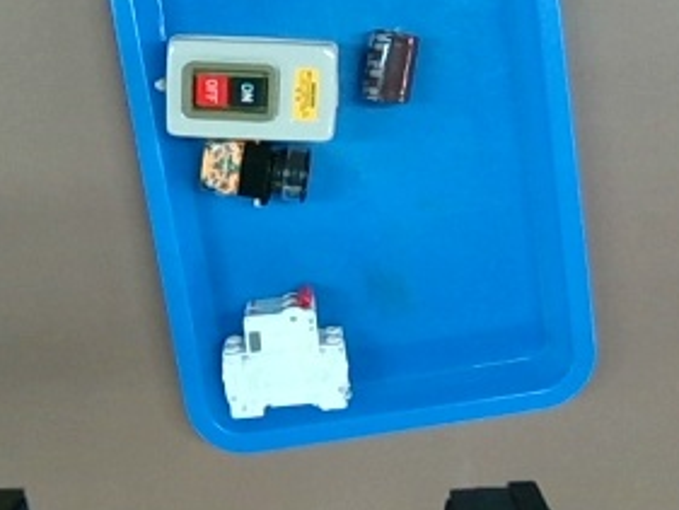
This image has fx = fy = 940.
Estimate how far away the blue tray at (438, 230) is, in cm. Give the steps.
Actual span ≈ 26.1 cm
Edges: (148, 199), (571, 134)
Apparent span = √((571 - 148)² + (199 - 134)²) = 428 px
Distance from the camera = focal length × actual span / apparent span = 940 × 26.1 / 428 = 57.3 cm
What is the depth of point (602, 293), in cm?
62.0
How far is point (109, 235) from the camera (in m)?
0.61
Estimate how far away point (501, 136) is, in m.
0.60
